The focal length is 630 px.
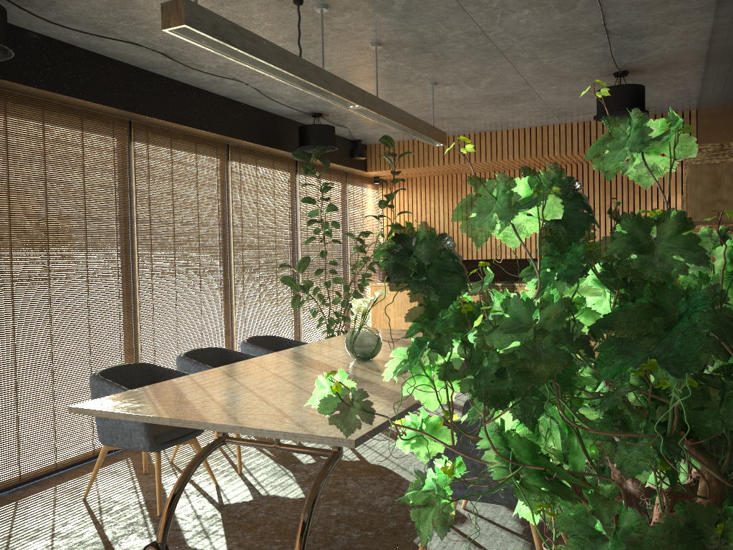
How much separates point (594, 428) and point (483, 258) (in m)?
9.74

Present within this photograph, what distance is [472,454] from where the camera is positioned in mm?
3345

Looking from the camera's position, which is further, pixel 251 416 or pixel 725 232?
pixel 251 416

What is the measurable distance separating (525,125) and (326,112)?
2919mm

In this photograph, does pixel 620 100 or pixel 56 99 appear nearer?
pixel 56 99

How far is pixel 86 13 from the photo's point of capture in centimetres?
448

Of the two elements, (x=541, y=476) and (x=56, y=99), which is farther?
(x=56, y=99)

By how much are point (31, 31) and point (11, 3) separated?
695 mm

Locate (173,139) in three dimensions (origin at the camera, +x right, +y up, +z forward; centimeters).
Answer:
(-197, 139, 650)

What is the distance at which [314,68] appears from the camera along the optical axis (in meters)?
4.22

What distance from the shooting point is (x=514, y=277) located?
10.4 meters

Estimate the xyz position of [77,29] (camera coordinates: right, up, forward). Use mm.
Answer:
(-2172, 1849, 4775)

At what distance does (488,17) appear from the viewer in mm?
4733

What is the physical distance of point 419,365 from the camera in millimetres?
1039

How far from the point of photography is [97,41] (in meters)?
5.06

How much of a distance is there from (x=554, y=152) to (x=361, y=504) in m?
6.13

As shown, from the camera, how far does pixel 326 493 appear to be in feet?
15.3

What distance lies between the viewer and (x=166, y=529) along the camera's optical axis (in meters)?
3.60

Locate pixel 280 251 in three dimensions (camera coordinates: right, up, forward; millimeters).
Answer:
(-1112, 312, 8256)

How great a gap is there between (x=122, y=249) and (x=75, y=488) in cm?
212

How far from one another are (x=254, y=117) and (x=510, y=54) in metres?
3.10

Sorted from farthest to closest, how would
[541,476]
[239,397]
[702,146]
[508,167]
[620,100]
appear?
[508,167] → [620,100] → [239,397] → [702,146] → [541,476]

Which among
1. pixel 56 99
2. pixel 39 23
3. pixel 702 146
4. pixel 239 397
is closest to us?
pixel 702 146
